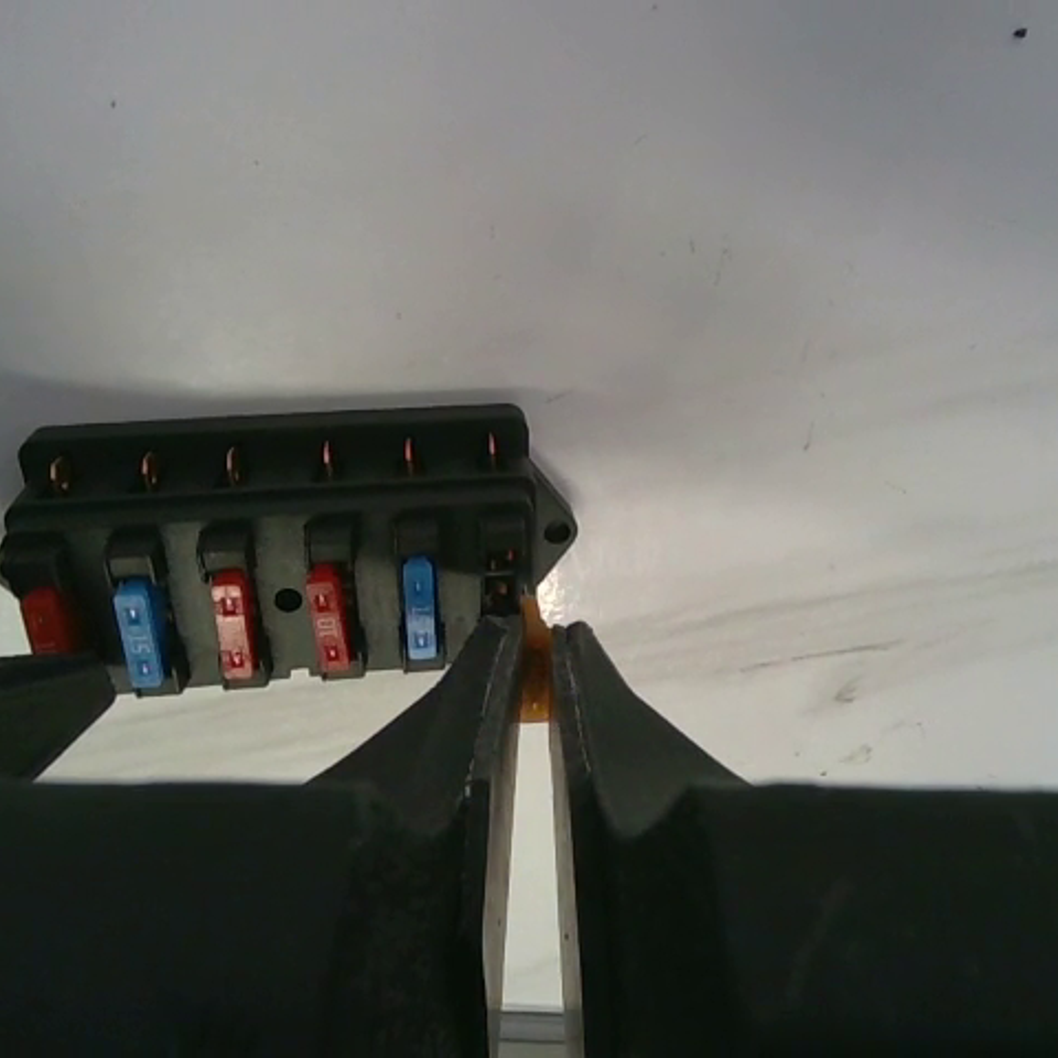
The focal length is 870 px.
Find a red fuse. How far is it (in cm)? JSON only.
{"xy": [232, 596], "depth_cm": 14.4}
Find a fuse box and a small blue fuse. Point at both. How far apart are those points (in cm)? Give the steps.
Fuse box: at (208, 552), depth ≈ 14.3 cm
Small blue fuse: at (139, 605), depth ≈ 14.1 cm
Difference in the image plane ≈ 1.4 cm
Depth difference = 14.3 − 14.1 = 0.2 cm
Total distance = √(difference in the image plane² + depth difference²) = √(1.4² + 0.2²) = 1.4 cm
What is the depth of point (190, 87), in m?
0.141
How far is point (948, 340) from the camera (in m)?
0.186
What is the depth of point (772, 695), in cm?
22.5
